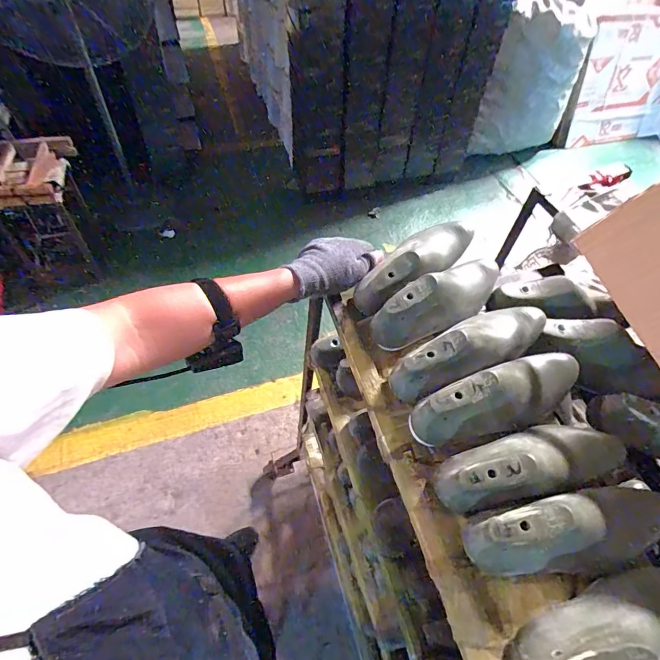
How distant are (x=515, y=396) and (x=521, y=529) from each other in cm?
14.2

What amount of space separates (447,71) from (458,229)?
5.868 ft

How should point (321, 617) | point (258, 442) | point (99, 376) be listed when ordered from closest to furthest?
point (99, 376) < point (321, 617) < point (258, 442)

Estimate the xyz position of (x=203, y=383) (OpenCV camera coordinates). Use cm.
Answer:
(-51.9, 22.0, 165.2)

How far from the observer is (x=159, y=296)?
45.7 centimetres

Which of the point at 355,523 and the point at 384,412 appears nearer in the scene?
the point at 384,412

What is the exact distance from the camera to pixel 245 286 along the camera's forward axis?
0.511m

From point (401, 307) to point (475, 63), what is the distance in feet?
6.756

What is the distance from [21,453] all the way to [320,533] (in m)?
1.140

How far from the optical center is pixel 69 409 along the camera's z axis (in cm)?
34.7

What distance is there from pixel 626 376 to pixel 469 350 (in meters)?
0.244

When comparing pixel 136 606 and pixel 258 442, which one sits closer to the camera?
pixel 136 606

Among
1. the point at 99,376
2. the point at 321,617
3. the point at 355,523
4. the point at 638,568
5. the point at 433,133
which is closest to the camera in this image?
the point at 99,376

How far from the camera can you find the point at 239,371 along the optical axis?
1.675 m

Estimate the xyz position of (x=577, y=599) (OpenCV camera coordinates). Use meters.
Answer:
(0.241, 0.263, 0.393)

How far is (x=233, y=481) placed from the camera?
4.646 ft

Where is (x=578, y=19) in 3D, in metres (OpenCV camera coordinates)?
(1.263, -1.583, 2.057)

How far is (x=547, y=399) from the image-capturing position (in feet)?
1.694

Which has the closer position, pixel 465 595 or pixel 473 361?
pixel 465 595

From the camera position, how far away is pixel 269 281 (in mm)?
523

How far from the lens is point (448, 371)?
48.0 centimetres

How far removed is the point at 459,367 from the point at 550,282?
9.34 inches

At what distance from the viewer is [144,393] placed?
1.619 meters
